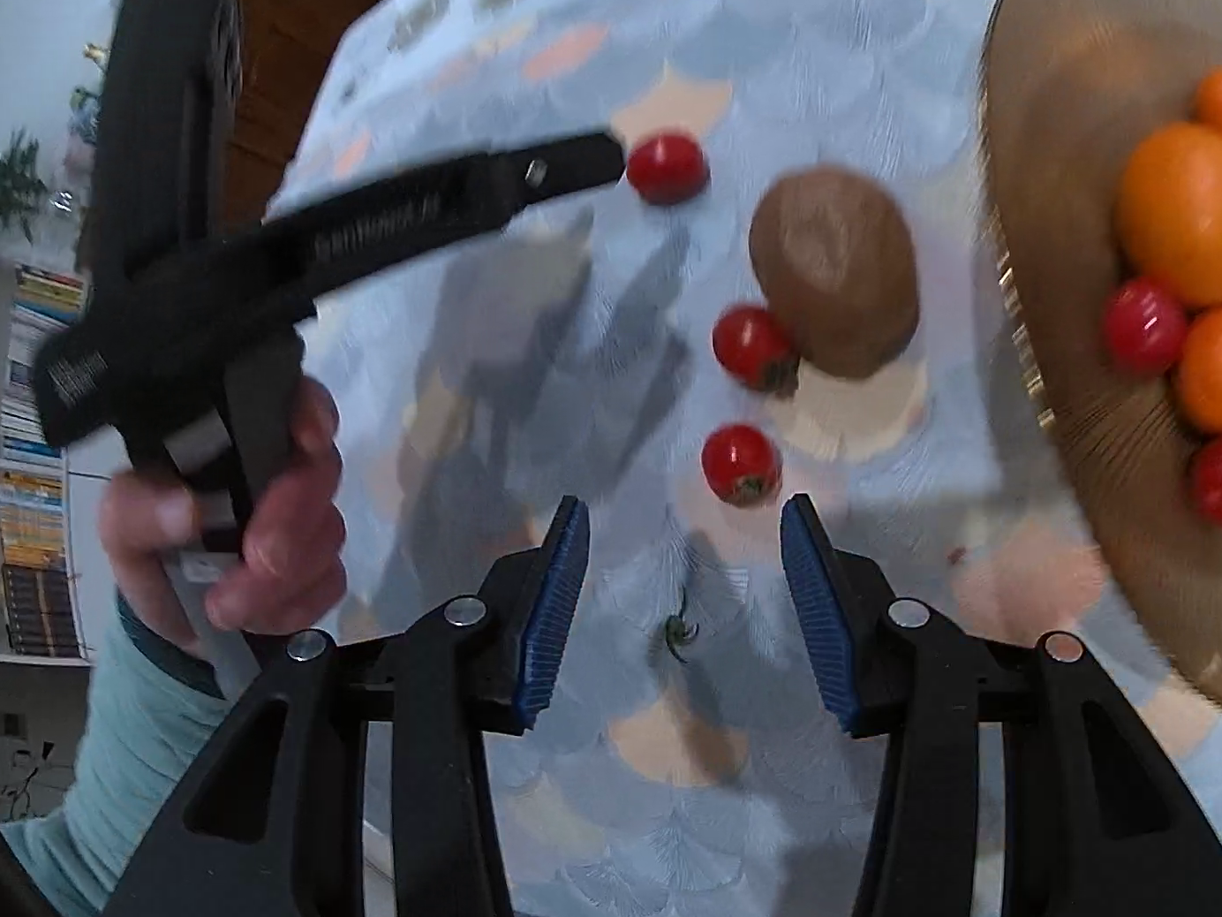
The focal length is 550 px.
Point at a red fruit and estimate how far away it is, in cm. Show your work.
Location: (737, 458)
Opposite edges: (726, 425), (756, 502)
Size in pixels = √((756 − 726)² + (502 − 425)²) = 83 px
Physical size ≈ 2.6 cm
Distance = focal length × physical size / size in pixels = 550 × 2.6 / 83 = 17.2 cm
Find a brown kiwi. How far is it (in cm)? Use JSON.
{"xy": [831, 242], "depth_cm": 14.0}
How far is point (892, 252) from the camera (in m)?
0.14
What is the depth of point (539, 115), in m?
0.25
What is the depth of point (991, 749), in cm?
13.1
